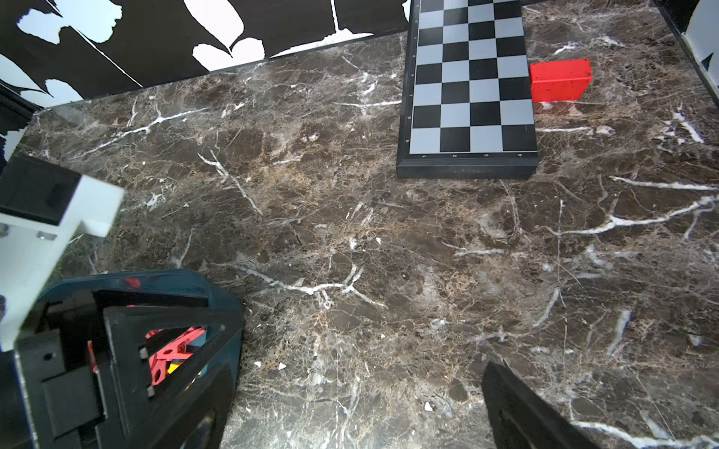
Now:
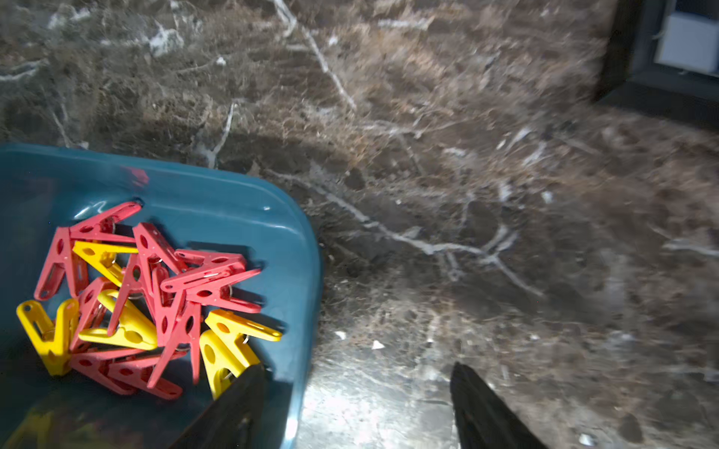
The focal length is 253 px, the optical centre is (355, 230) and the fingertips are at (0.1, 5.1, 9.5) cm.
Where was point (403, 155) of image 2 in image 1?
[291, 235]
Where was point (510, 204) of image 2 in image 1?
[357, 250]
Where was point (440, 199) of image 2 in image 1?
[314, 257]
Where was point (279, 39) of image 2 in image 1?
[218, 185]
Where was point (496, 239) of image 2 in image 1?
[351, 274]
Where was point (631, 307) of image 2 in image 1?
[442, 300]
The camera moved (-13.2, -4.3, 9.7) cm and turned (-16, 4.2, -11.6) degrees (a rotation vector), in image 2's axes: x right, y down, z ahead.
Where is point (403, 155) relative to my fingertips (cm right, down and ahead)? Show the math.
In image 1: (291, 235)
Lens distortion: small
Without the rotation = (291, 235) rotated by (16, -4.2, 11.6) degrees = (275, 146)
Disparity in x = 275 − 403 = -128 px
Pixels from centre = 275 − 355 = -80 px
Depth = (focal length × move right − pixels from centre × move ahead) / disparity = (253 × (-13.2) − (-80) × 9.7) / (-128) = (-3339.6 − (-776)) / (-128) = -2563.6 / (-128) = 20.0 cm
Right of the camera ≈ 3.8 cm
Down from the camera ≈ -5.6 cm
From the fingertips = (right, down, depth) − fingertips = (3.8, -5.6, 20.0) − (0.1, 5.1, 9.5) = (3.7, -10.7, 10.5) cm
Would closing now pinch that exact spot? no
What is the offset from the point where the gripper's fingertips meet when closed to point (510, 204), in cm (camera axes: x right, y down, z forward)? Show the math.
In image 1: (357, 250)
Lens distortion: small
Without the rotation = (357, 250) rotated by (16, -4.2, 11.6) degrees = (341, 177)
Disparity in x = 341 − 510 = -169 px
Pixels from centre = 341 − 355 = -14 px
Depth = (focal length × move right − pixels from centre × move ahead) / disparity = (253 × (-13.2) − (-14) × 9.7) / (-169) = (-3339.6 − (-135.8)) / (-169) = -3203.8 / (-169) = 19.0 cm
Right of the camera ≈ 11.8 cm
Down from the camera ≈ -1.8 cm
From the fingertips = (right, down, depth) − fingertips = (11.8, -1.8, 19.0) − (0.1, 5.1, 9.5) = (11.7, -6.9, 9.5) cm
Would closing now pinch that exact spot? no
